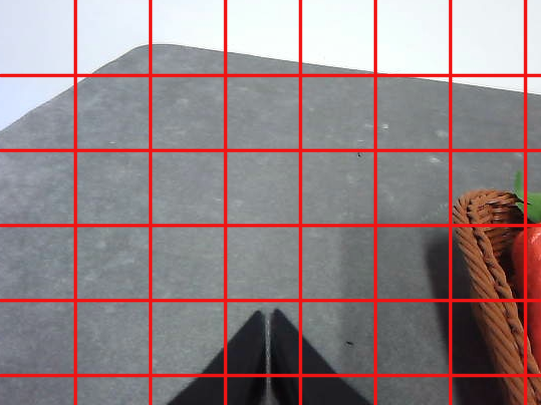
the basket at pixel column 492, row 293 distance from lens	221 mm
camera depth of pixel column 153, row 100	547 mm
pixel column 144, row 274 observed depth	302 mm
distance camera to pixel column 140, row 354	250 mm
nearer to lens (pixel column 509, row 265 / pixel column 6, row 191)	pixel column 509, row 265
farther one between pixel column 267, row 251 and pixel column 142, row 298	pixel column 267, row 251
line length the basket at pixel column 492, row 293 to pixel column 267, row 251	157 mm
